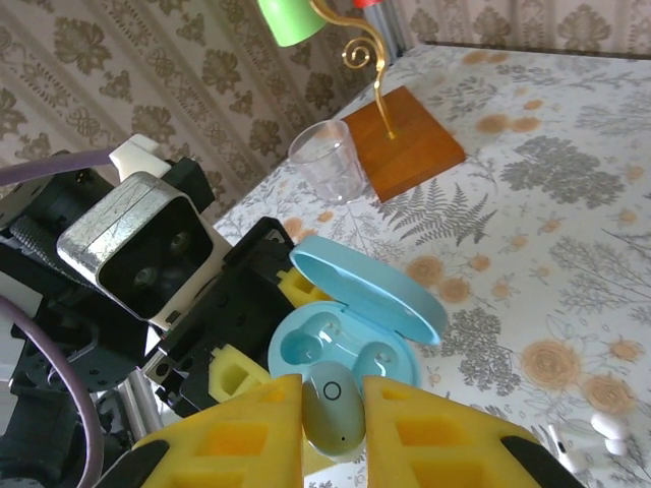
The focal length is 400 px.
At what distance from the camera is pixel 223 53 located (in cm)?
63.4

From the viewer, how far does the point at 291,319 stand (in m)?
0.154

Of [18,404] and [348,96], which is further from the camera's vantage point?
[348,96]

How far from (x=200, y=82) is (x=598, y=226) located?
0.581m

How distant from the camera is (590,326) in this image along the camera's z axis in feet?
1.058

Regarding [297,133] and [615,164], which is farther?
[297,133]

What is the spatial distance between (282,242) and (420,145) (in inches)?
14.91

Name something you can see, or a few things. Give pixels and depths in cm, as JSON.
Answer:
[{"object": "open case", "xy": [305, 351], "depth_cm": 15.4}]

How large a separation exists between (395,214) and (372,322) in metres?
0.362

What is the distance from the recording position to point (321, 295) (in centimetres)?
16.9

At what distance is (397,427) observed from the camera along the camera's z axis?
0.225 feet

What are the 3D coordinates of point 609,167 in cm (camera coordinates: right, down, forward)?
(29.1, -7.9, 40.7)

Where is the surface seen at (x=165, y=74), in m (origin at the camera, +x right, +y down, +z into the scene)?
(-0.248, -0.257, 0.599)

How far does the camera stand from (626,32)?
1.599ft

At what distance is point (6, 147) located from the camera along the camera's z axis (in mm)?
523

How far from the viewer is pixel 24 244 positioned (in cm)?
19.0

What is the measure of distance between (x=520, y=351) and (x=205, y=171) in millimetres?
568

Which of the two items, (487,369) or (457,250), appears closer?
(487,369)
